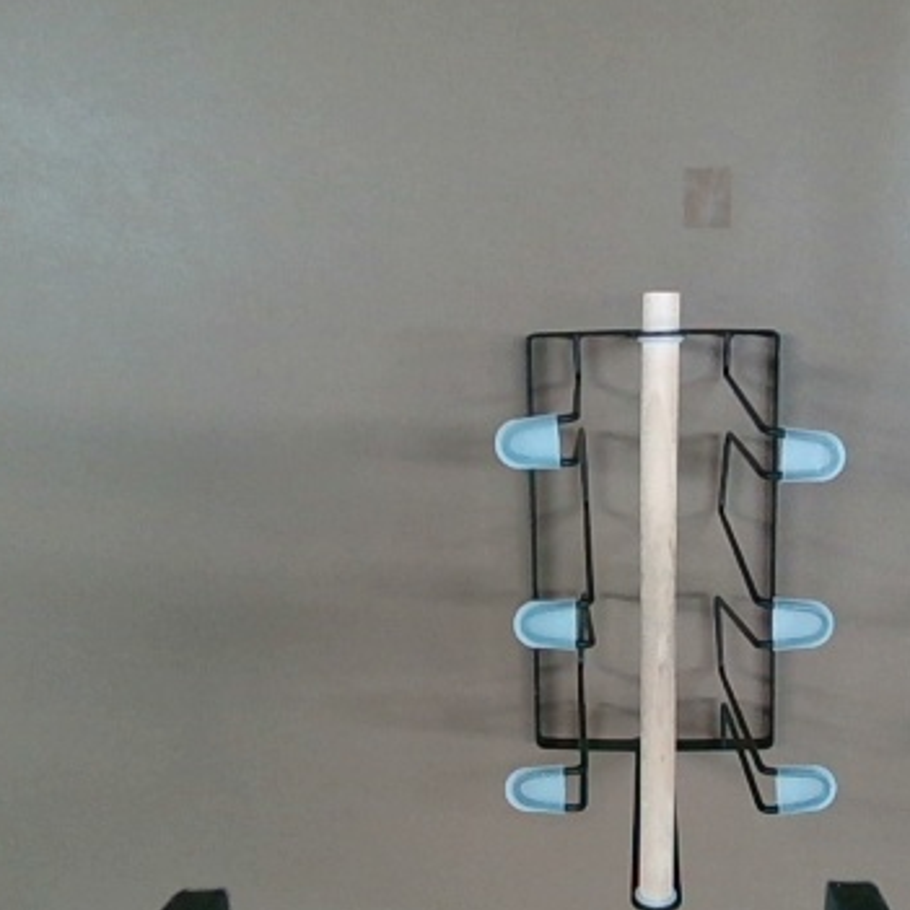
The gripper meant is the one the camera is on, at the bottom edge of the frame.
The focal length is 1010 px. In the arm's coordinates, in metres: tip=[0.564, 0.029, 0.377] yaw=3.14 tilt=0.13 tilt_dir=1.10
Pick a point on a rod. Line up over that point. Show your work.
Rod: pixel (659, 307)
Going straight down, the gripper lands at: (617, 499)
Gap right in the picture: about 0.023 m
Gap up in the picture: about 0.097 m
Picture right, in the arm's axes = (cos(yaw), sin(yaw)) = (cos(3.14), sin(3.14)) = (-1.000, 0.002)
Picture up, in the arm's axes = (-sin(yaw), cos(yaw)) = (-0.002, -1.000)
Move = gap right * picture right + gap up * picture up = 0.023 * (-1.000, 0.002) + 0.097 * (-0.002, -1.000) = (-0.023, -0.097) m
Goal = tip + move = (0.564, 0.029) + (-0.023, -0.097) = (0.541, -0.068) m
Length of the move = sqrt((-0.023)^2 + (-0.097)^2) = 0.100 m
Lined up before the move (within 0.02 m)? 0.100 >= 0.02, so no
